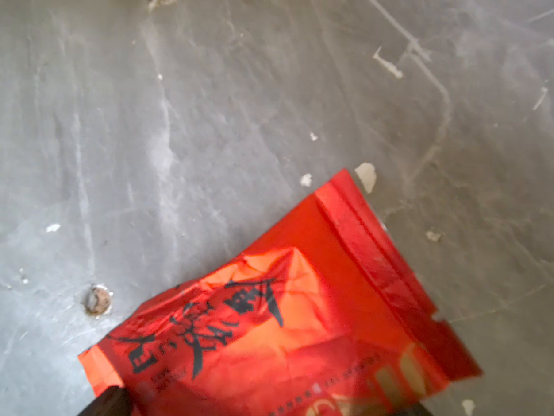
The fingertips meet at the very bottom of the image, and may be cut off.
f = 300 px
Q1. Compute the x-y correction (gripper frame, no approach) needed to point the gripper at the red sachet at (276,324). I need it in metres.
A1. It needs 0.006 meters to the right and 0.032 meters up.

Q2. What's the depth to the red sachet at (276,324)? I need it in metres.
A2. Estimated at 0.079 meters.

